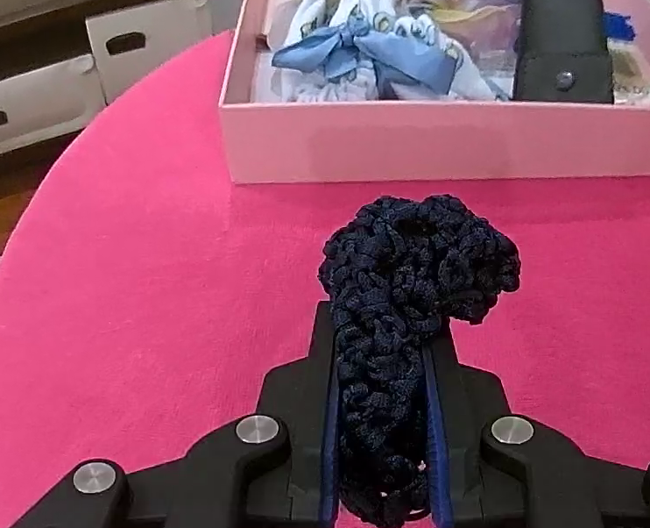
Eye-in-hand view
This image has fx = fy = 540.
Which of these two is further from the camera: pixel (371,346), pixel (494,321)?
pixel (494,321)
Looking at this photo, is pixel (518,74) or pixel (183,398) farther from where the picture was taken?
pixel (518,74)
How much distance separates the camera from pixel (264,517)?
0.073 metres
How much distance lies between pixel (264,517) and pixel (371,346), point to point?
0.043 metres
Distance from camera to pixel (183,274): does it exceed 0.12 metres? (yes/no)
yes
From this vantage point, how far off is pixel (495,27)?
0.349 metres
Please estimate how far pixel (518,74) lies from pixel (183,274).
0.221 metres
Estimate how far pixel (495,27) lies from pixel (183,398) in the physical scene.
0.305 metres
